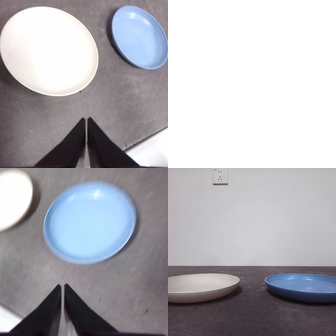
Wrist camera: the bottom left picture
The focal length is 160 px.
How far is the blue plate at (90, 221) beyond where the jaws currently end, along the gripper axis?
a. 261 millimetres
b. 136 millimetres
a
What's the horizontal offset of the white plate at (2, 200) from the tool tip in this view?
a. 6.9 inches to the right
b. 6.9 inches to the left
b
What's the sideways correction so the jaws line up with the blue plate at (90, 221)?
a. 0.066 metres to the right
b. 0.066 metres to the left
a
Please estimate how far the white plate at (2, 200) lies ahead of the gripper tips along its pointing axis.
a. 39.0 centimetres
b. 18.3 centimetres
a
